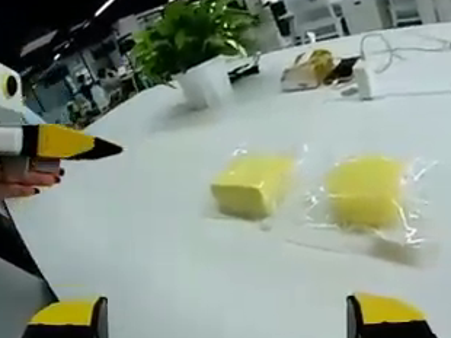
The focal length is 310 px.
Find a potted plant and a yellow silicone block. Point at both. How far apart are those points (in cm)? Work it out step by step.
Potted plant: pixel (184, 47), depth ≈ 72.9 cm
Yellow silicone block: pixel (248, 191), depth ≈ 36.2 cm
Offset across the image ≈ 35.5 cm
Depth offset = 72.9 - 36.2 = 36.7 cm
Total distance = √(offset across the image² + depth offset²) = √(35.5² + 36.7²) = 51.1 cm
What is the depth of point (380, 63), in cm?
65.0
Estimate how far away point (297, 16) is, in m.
3.337
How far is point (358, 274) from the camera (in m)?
0.238
